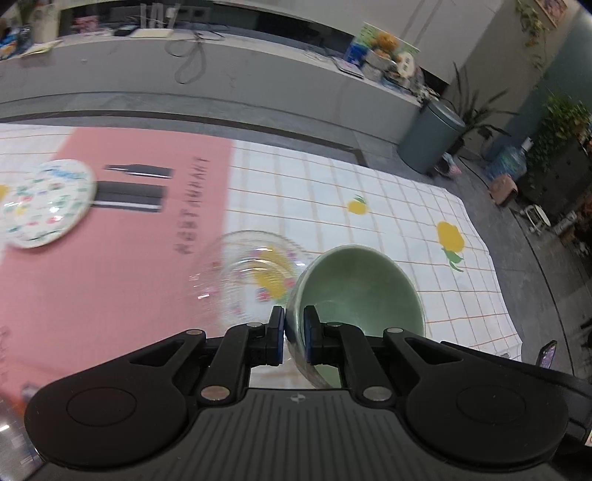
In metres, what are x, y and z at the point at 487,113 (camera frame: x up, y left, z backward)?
(0.859, -1.230, -1.306)

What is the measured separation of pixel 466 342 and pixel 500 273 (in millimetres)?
1158

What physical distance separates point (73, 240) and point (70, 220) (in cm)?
2.5

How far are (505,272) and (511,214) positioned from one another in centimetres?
86.3

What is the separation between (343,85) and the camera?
1196 mm

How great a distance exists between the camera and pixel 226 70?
1067mm

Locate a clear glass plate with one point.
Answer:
[255, 266]

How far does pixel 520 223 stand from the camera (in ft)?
5.564

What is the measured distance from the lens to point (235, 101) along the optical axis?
3.994 feet

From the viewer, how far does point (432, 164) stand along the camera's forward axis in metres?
1.366

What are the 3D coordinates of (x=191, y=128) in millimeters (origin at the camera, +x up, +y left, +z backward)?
(498, 435, -1022)

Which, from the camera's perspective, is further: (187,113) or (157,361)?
(187,113)

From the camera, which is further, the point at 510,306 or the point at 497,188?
the point at 497,188

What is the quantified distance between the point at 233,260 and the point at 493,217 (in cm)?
185.3

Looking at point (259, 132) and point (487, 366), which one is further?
point (259, 132)

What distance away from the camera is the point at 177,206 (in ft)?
1.023

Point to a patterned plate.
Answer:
(44, 204)

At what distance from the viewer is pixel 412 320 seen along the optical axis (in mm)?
179

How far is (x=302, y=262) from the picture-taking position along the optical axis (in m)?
0.326
